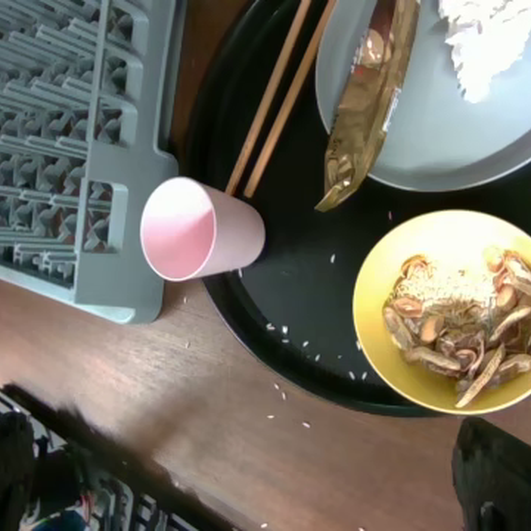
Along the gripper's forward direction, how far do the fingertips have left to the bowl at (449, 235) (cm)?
Around 21.8 centimetres
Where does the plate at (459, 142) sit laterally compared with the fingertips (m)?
Right by 0.144 metres
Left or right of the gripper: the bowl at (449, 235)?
Right
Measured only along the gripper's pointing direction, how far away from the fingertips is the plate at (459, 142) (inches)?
Around 9.9 inches
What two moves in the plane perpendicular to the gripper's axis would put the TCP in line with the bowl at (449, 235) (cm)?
Right by 13.3 centimetres, then down by 4.0 centimetres
